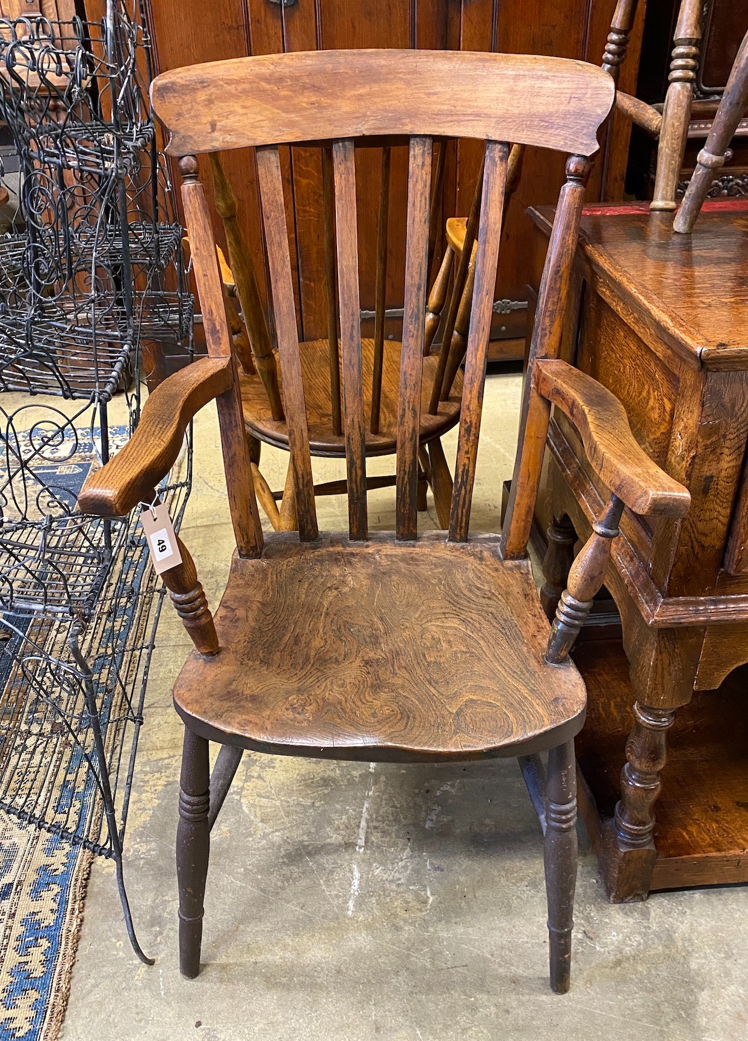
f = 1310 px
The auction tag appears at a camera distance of 5 feet.
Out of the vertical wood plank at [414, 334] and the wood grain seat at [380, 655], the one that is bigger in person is the vertical wood plank.
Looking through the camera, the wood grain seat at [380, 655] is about 5 feet away.
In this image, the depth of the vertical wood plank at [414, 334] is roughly 6 feet.
